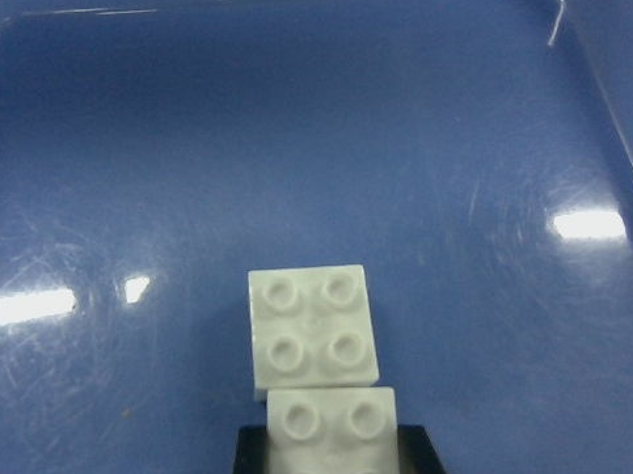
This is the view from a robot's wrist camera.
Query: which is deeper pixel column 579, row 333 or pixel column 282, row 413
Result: pixel column 579, row 333
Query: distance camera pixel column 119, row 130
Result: 8.0 inches
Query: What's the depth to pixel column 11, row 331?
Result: 6.8 inches
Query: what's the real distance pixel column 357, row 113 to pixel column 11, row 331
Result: 5.2 inches
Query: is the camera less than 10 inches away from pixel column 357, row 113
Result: yep
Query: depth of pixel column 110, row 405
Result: 6.6 inches
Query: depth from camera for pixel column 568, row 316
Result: 7.5 inches
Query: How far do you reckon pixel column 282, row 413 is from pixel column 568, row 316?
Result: 3.8 inches
